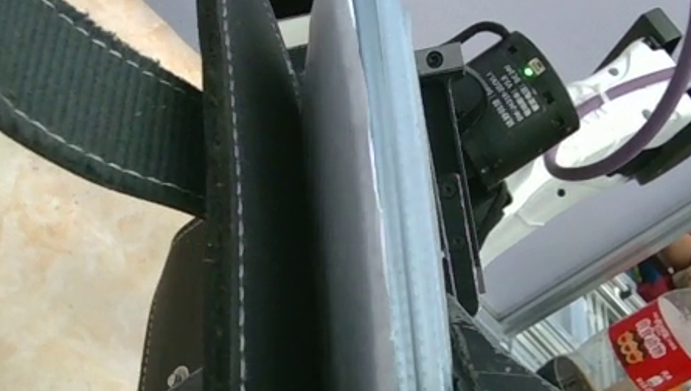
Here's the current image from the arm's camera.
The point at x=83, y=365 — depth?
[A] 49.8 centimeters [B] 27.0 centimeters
A
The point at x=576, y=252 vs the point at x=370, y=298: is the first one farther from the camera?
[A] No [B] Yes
B
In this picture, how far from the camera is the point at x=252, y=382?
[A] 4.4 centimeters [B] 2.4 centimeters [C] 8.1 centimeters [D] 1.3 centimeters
C
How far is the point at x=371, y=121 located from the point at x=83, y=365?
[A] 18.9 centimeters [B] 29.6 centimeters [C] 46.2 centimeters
C
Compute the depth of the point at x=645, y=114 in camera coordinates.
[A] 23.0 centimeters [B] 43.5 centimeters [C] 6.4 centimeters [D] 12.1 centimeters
B
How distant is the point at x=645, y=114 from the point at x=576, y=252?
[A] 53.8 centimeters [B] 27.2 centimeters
A
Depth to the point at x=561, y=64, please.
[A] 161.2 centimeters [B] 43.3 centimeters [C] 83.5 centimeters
C
